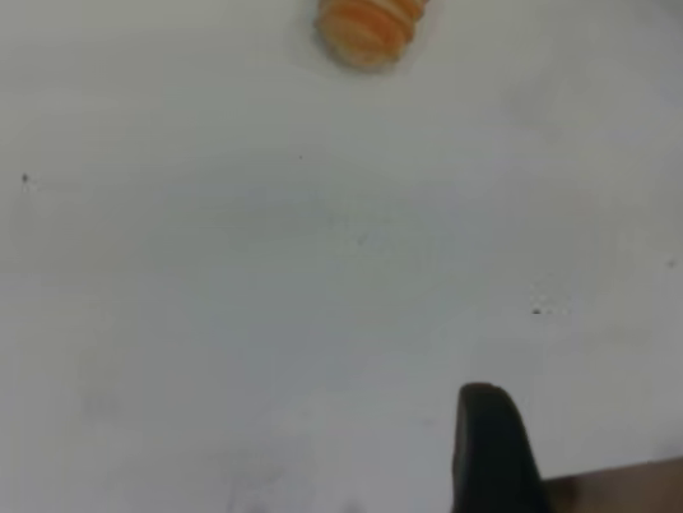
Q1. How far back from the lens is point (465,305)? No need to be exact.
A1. Approximately 445 mm.

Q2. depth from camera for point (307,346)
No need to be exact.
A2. Approximately 428 mm.

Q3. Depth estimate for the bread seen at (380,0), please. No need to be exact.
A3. Approximately 452 mm.

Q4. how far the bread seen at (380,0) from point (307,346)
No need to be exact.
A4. Approximately 202 mm.

